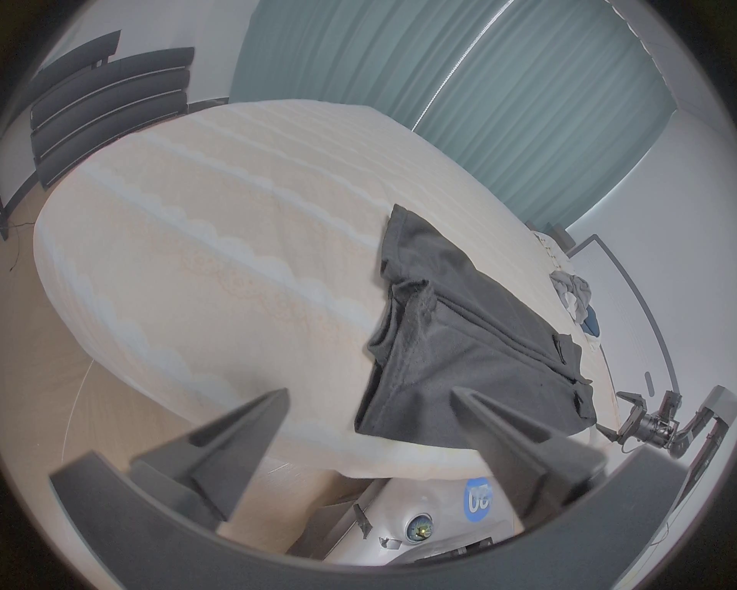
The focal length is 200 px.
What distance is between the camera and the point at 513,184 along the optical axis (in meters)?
1.273

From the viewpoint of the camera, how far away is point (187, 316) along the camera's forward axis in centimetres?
7.9

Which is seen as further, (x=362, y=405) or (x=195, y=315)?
(x=362, y=405)

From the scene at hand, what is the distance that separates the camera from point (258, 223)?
0.421 feet

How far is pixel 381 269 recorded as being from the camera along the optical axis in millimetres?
159

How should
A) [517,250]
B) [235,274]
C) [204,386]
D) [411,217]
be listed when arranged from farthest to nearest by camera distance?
[517,250]
[411,217]
[235,274]
[204,386]

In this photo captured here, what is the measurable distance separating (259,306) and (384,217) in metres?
0.166

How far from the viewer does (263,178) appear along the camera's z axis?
0.157 metres

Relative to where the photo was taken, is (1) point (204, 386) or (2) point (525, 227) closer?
(1) point (204, 386)

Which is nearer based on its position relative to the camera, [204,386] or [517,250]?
[204,386]

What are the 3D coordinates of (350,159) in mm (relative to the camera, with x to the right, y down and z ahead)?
(-26, -212, 274)

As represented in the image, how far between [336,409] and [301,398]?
0.063ft

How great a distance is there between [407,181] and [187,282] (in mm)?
361

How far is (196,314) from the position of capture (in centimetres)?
8.2

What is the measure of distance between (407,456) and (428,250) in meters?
0.173

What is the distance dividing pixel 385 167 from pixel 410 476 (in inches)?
16.29

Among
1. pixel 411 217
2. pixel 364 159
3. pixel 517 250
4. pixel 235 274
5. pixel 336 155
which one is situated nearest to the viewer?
pixel 235 274

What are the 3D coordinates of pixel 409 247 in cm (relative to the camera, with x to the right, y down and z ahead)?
(4.0, -4.5, 18.1)

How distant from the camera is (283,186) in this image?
0.164 m

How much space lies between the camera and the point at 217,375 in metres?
0.075

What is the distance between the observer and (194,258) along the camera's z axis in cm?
9.3

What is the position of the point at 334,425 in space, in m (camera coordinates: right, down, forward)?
(-0.017, 0.066, 0.089)

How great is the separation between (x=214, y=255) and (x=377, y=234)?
0.140m
